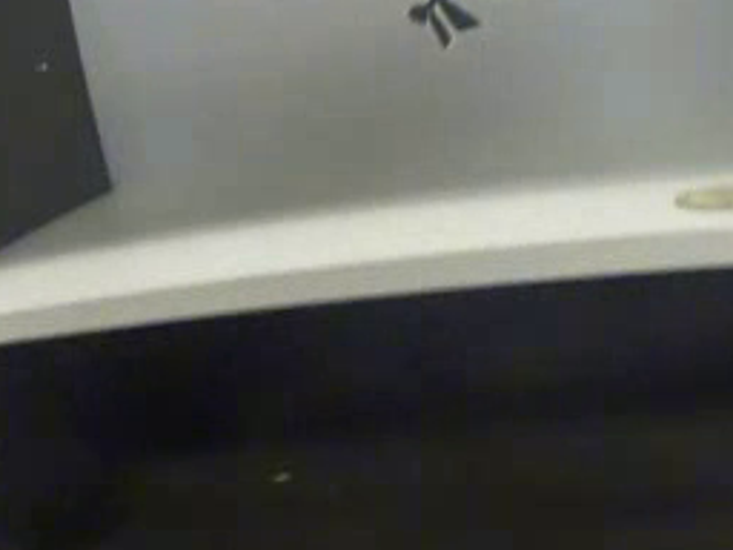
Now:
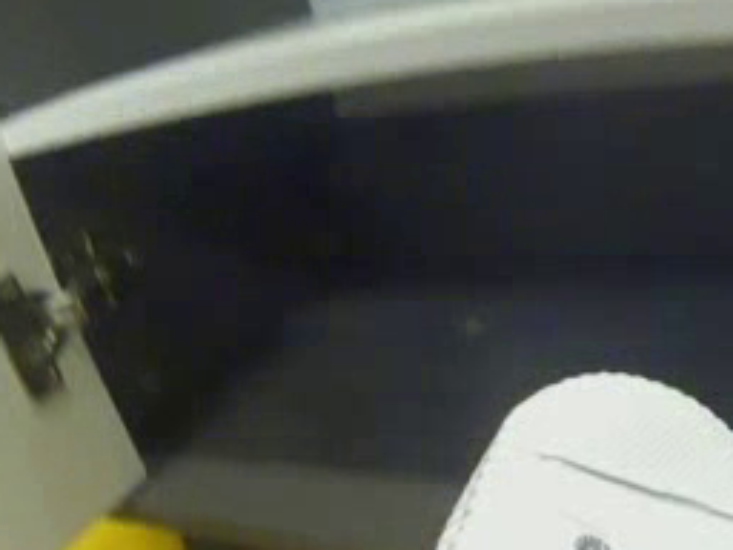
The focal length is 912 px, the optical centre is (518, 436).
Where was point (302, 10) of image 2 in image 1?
[107, 188]
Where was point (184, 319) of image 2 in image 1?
[35, 488]
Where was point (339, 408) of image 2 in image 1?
out of view
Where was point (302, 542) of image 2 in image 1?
out of view
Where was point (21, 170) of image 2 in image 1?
out of view
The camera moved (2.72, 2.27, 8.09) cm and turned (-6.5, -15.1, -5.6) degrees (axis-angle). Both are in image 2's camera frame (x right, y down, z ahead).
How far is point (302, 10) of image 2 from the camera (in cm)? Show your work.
In image 1: (107, 188)
Lens distortion: too large to triangulate
Depth by eye ≈ 50.0 cm
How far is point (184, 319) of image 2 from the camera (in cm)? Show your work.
In image 1: (35, 488)
Lens distortion: too large to triangulate
Depth by eye ≈ 43.0 cm
